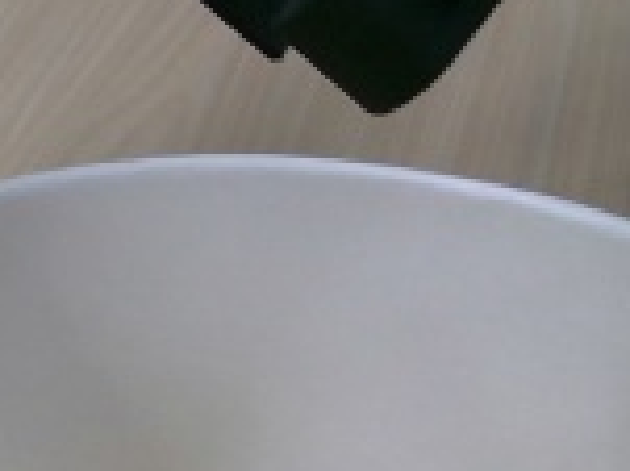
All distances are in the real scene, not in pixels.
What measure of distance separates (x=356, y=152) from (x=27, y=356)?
0.23 m

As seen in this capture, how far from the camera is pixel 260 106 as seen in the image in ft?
1.07

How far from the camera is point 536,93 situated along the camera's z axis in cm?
31.9

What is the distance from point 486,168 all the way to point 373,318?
0.21 m

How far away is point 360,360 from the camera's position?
0.312 feet

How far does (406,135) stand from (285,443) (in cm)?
22.3

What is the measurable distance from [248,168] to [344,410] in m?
0.03

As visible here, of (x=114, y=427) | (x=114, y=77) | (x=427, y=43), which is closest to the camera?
(x=114, y=427)

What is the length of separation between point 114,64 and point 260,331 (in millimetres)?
282

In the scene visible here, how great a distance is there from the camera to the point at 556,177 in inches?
11.36

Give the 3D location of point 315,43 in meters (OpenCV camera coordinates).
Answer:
(0.000, -0.028, 0.137)

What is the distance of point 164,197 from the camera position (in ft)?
0.30

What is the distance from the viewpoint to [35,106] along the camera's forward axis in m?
0.34

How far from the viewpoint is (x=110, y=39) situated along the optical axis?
37.0 centimetres

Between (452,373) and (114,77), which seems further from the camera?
(114,77)

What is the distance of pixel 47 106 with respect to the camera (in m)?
0.34

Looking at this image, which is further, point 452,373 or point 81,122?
point 81,122

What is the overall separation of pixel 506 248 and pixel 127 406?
4.1 centimetres

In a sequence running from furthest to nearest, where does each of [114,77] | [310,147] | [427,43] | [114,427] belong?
1. [114,77]
2. [310,147]
3. [427,43]
4. [114,427]

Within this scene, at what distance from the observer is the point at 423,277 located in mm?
93

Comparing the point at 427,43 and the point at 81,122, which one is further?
the point at 81,122

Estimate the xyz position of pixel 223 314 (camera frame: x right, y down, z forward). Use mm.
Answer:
(-10, 8, 94)

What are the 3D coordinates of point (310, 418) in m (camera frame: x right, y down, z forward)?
(-0.001, 0.019, 0.096)
